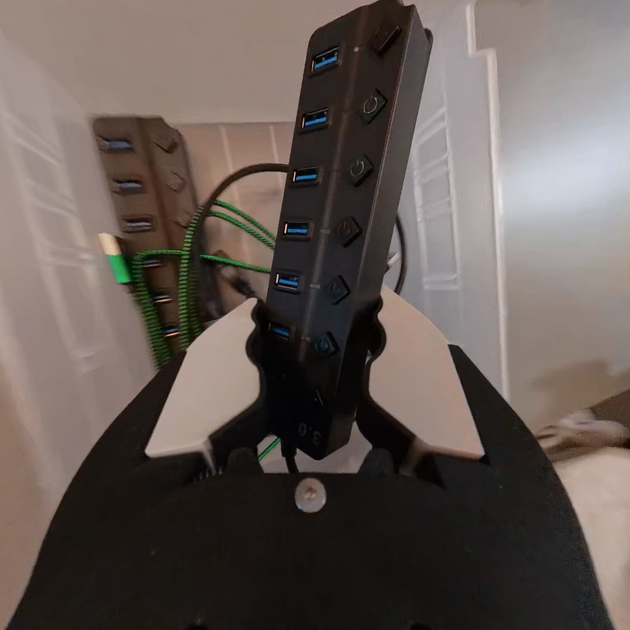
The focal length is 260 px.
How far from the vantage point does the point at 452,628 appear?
3.6cm

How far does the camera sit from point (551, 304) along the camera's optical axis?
1.001 ft

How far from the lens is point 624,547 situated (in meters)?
0.319

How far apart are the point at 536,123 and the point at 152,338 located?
1.295 ft

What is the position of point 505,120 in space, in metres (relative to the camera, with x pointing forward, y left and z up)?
(0.254, -0.183, 0.187)

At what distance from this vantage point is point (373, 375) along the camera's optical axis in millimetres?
81

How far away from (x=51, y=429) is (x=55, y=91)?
0.630 ft

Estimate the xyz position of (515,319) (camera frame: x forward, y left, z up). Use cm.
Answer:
(29.1, -22.2, -0.5)

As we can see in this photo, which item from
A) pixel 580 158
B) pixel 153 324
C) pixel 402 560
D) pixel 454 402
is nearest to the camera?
pixel 402 560

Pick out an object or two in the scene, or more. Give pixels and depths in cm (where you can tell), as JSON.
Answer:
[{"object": "black USB hub", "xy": [344, 177], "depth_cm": 9.9}, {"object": "black cable", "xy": [235, 177]}, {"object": "green braided cable", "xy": [191, 231]}]

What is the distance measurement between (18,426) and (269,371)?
0.599 ft

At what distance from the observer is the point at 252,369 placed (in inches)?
3.27

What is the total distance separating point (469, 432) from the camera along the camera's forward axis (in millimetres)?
65

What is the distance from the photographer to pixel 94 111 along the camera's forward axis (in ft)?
0.539

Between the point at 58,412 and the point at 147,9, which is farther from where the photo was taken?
the point at 147,9

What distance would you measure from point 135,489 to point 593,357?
488mm

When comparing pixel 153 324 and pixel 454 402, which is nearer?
pixel 454 402

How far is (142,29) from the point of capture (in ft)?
0.547
